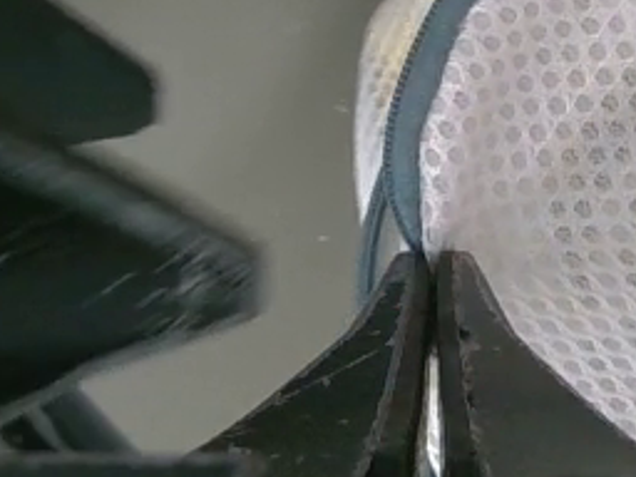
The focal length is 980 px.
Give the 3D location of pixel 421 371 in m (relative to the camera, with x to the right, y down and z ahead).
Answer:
(0.011, 0.014, 0.102)

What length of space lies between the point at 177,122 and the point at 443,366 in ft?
0.715

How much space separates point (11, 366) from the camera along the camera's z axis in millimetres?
142

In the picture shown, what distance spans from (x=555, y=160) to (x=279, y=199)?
154 millimetres

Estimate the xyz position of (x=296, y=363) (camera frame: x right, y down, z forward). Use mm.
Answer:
(-6, 39, 314)

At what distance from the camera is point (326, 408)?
3.51 inches

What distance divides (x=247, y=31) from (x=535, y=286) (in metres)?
0.159

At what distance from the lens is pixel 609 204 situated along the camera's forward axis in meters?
0.160

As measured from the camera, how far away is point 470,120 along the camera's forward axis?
0.146 m

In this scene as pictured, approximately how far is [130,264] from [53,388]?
0.022 meters

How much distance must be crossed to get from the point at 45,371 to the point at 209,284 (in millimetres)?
25

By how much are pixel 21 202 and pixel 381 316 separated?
4.9cm

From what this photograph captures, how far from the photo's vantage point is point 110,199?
13.5 cm

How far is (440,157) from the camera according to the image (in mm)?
145

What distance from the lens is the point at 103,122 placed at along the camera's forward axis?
20.3cm

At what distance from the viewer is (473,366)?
0.322 feet

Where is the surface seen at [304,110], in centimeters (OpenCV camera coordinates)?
(-0.4, -3.8, 29.0)

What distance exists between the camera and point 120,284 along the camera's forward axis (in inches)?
5.61
